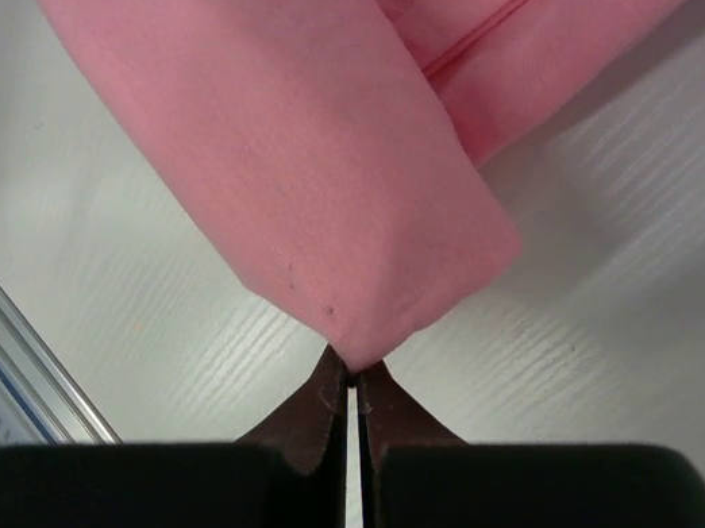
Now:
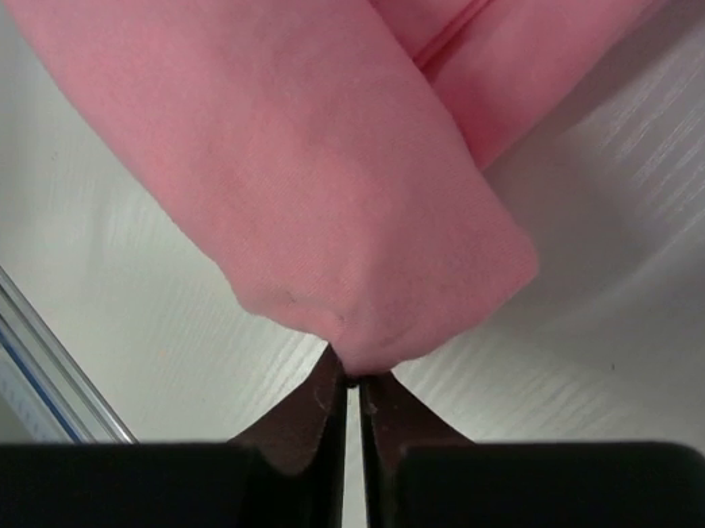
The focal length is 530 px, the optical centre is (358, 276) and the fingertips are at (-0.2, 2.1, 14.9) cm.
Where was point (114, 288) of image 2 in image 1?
[91, 260]
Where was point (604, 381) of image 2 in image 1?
[566, 360]
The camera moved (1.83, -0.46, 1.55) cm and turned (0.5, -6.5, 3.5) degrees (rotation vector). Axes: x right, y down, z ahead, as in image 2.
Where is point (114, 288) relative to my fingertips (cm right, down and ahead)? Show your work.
Same point in image 1: (91, 260)
Lens distortion: small
With the camera's turn undone = (91, 260) rotated by (-0.5, 6.5, -3.5) degrees = (162, 279)
Parallax in x = 162 - 114 = 48 px
Pixels from centre = 162 - 358 = -196 px
Depth = (focal length * move right - pixels from centre * move ahead) / parallax = (530 * 1.83 - (-196) * 1.55) / 48 = (969.9 - (-303.8)) / 48 = 1273.7 / 48 = 26.5 cm
Right of the camera = (x - centre x) * depth / focal length = (114 - 358) * 26.5 / 530 = -12.2 cm
Down from the camera = (y - centre y) * depth / focal length = (288 - 276) * 26.5 / 530 = 0.6 cm
Offset = (right, down, depth) - fingertips = (-12.2, 0.6, 26.5) - (-0.2, 2.1, 14.9) = (-12.0, -1.5, 11.6) cm
If I closed now, would that point be between the fingertips? no
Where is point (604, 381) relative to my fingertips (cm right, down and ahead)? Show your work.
Same point in image 1: (566, 360)
Lens distortion: small
With the camera's turn undone = (566, 360) rotated by (-0.5, 6.5, -3.5) degrees = (645, 354)
Parallax in x = 645 - 604 = 41 px
Pixels from centre = 645 - 358 = 287 px
Depth = (focal length * move right - pixels from centre * move ahead) / parallax = (530 * 1.83 - 287 * 1.55) / 41 = (969.9 - 444.85) / 41 = 525.05 / 41 = 12.8 cm
Right of the camera = (x - centre x) * depth / focal length = (604 - 358) * 12.8 / 530 = 5.9 cm
Down from the camera = (y - centre y) * depth / focal length = (381 - 276) * 12.8 / 530 = 2.5 cm
Offset = (right, down, depth) - fingertips = (5.9, 2.5, 12.8) - (-0.2, 2.1, 14.9) = (6.1, 0.4, -2.1) cm
If I closed now, would that point be between the fingertips? no
